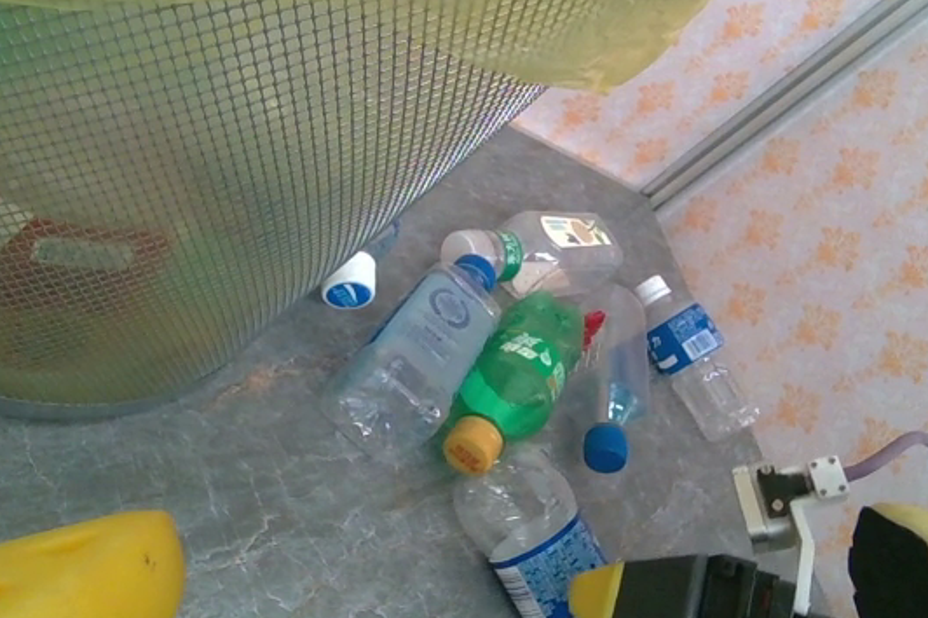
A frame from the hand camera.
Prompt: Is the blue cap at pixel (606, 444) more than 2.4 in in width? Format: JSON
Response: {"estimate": false}

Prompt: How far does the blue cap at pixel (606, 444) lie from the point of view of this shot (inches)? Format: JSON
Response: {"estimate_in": 18.5}

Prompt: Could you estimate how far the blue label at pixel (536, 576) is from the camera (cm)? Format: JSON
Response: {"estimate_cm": 36.9}

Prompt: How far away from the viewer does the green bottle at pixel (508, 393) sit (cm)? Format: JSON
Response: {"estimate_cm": 40.9}

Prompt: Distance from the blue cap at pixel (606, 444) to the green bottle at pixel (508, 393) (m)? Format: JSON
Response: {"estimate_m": 0.100}

